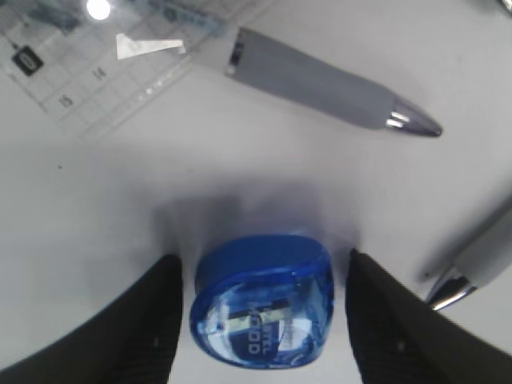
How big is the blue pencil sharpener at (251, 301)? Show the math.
Real size ≈ 3.7 cm
Edge pixels: (194, 301), (333, 301)
Apparent size = 333 - 194 = 139 px
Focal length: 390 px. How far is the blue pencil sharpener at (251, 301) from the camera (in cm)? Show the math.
Depth = focal length · real size / apparent size = 390 · 3.7 / 139 = 10.4 cm
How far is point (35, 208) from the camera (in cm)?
10.8
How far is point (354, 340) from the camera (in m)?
0.110
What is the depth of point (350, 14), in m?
0.092
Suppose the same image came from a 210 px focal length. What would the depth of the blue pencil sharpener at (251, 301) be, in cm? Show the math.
Depth = focal length · real size / apparent size = 210 · 3.7 / 139 = 5.6 cm
